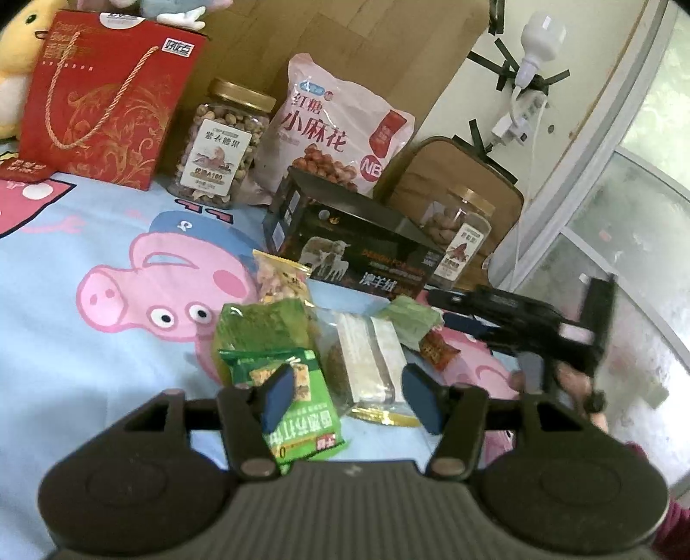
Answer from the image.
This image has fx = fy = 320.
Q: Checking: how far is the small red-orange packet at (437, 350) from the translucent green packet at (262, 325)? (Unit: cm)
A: 20.1 cm
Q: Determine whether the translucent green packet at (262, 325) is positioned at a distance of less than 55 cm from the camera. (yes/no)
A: Yes
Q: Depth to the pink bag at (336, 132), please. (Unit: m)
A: 0.413 m
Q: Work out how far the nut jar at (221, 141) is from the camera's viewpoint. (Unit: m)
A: 0.319 m
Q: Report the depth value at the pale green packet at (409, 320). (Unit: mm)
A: 319 mm
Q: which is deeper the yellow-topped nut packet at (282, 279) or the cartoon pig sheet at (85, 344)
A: The yellow-topped nut packet
